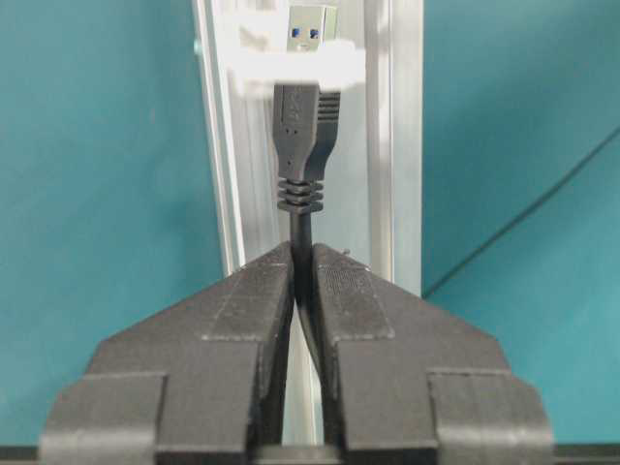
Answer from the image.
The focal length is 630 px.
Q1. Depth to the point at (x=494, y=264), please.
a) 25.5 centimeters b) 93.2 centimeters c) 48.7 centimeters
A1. a) 25.5 centimeters

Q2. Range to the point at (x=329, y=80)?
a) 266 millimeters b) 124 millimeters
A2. b) 124 millimeters

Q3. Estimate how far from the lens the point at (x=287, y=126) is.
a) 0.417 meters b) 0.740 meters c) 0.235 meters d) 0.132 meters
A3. d) 0.132 meters

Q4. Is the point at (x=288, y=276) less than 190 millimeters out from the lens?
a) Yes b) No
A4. a) Yes

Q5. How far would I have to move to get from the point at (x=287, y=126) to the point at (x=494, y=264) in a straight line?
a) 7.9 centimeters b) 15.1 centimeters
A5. b) 15.1 centimeters

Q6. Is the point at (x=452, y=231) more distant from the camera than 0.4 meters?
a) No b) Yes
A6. a) No

